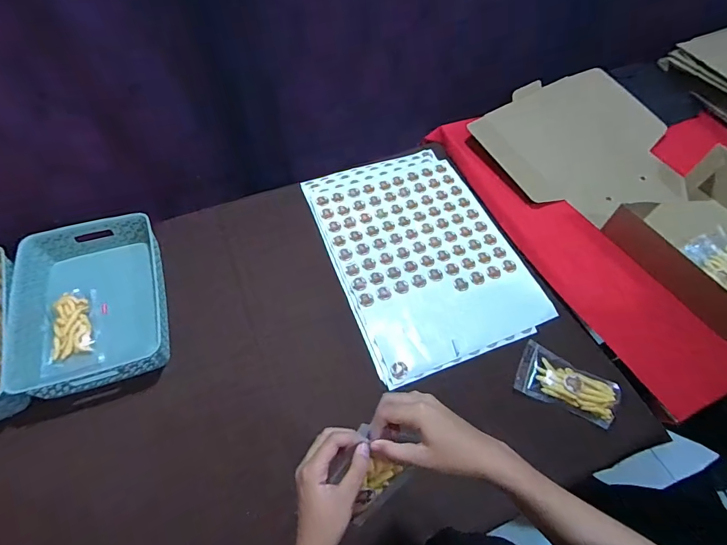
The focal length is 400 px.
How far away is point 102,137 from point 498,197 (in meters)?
0.792

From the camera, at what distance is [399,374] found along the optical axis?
70.5cm

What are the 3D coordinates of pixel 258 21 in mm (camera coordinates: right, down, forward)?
(-181, -437, 695)

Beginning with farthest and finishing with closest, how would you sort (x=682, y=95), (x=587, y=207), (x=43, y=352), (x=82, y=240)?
(x=682, y=95) → (x=587, y=207) → (x=82, y=240) → (x=43, y=352)

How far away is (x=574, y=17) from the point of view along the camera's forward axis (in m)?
0.947

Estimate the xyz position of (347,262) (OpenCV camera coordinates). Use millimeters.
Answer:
(-32, -21, 829)

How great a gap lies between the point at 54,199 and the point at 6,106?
0.545 feet

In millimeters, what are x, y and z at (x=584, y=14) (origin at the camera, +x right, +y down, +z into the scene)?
(538, -627, 950)

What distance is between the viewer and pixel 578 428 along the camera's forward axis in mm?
674

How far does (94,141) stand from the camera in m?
0.701

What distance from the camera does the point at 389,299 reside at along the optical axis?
2.581 feet

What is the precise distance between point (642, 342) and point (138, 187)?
3.424ft

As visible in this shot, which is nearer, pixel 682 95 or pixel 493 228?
pixel 493 228

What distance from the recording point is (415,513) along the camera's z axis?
25.03 inches

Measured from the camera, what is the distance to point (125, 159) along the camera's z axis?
0.740 m

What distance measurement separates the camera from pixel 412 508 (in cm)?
63.8

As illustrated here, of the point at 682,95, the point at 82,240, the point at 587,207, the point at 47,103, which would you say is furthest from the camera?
the point at 682,95

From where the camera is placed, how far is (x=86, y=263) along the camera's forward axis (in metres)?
0.788

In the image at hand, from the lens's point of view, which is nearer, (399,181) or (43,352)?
(43,352)

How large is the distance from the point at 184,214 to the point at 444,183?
587 mm

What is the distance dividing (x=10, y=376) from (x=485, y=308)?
2.674 ft

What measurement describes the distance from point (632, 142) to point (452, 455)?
3.092 ft

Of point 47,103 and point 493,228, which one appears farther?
point 493,228
